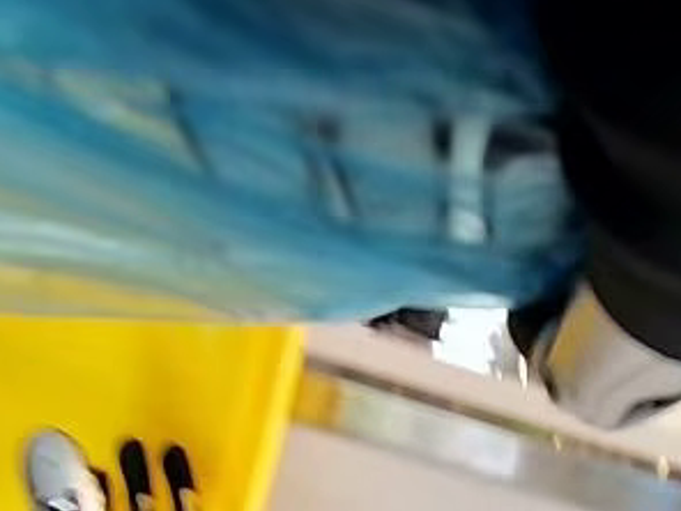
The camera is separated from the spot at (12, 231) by 12 centimetres.
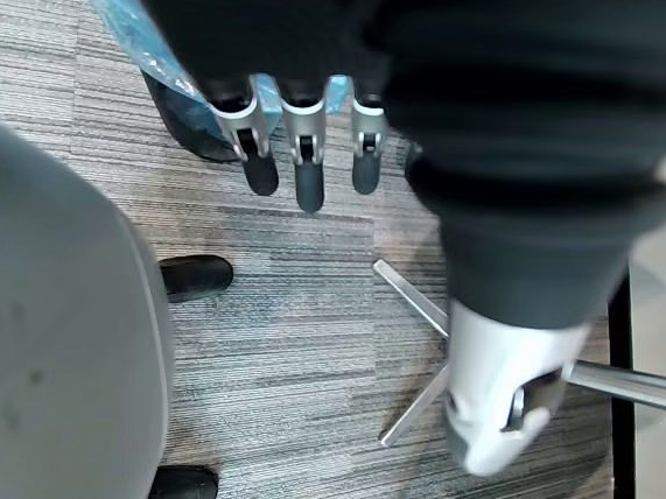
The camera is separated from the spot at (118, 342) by 15 centimetres.
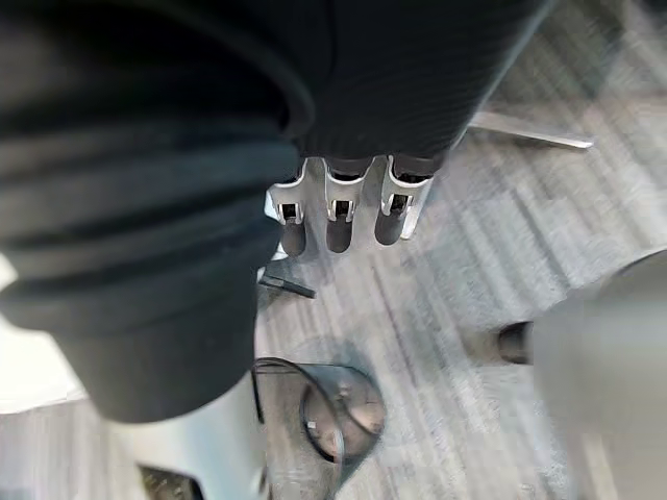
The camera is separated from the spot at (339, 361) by 68 centimetres.
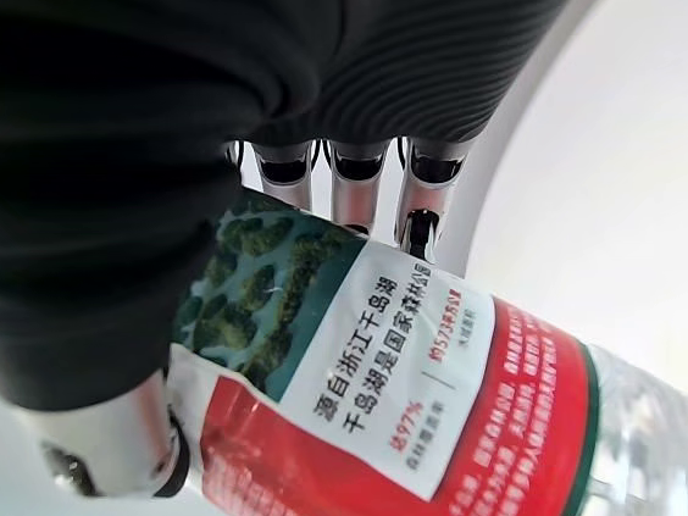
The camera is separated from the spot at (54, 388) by 6 centimetres.
